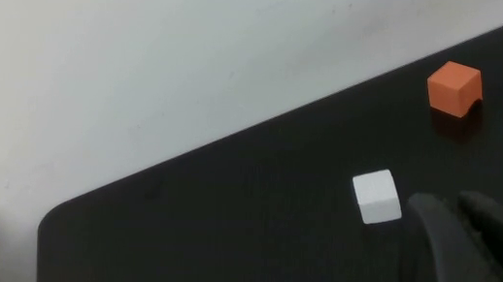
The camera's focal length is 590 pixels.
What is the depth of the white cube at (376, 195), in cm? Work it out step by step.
True size ≈ 4.3 cm
Edges: (371, 172), (382, 221)
Apparent size = √((382 - 371)² + (221 - 172)²) = 50 px
Distance = focal length × true size / apparent size = 590 × 4.3 / 50 = 50.7 cm
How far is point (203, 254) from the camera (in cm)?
54.0
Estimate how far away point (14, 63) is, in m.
0.57
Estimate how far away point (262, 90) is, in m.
0.66
